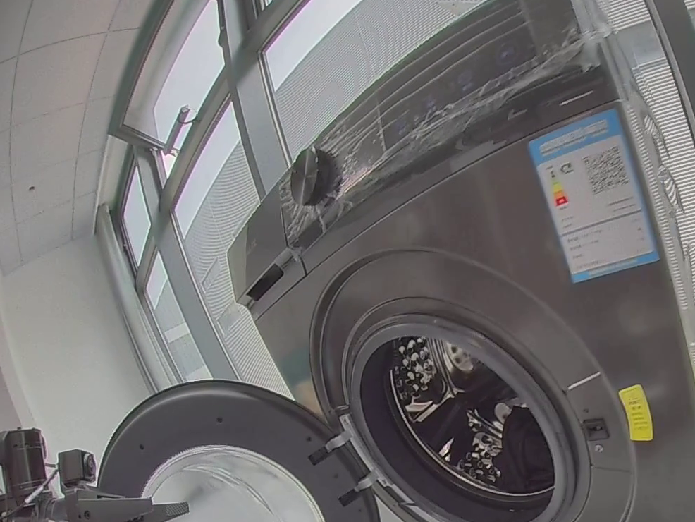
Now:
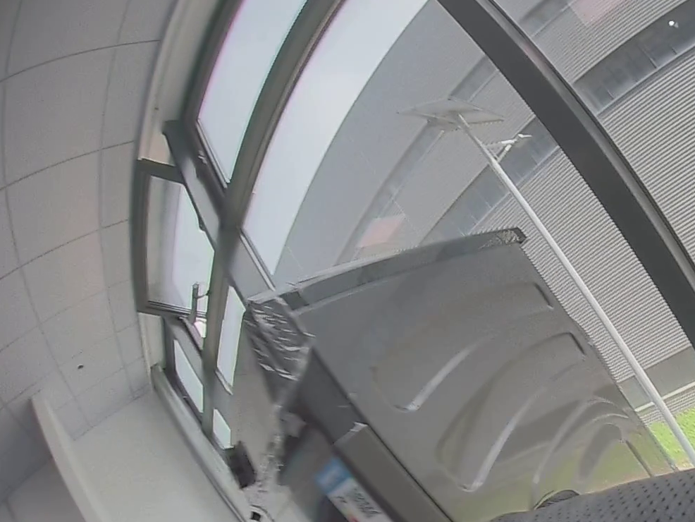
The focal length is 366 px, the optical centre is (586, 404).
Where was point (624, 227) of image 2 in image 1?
out of view
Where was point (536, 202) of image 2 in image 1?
hidden
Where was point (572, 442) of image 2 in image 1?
[689, 260]
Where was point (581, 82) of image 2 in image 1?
out of view
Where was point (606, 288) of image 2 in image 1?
hidden
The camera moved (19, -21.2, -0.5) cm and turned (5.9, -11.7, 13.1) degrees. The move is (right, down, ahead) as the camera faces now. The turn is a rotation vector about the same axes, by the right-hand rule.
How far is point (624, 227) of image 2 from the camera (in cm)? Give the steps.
Same point in image 1: out of view, so can't triangulate
Depth by eye ~ 68.8 cm
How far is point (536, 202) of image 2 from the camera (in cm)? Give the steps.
Same point in image 1: hidden, so can't triangulate
Depth by eye ~ 80.9 cm
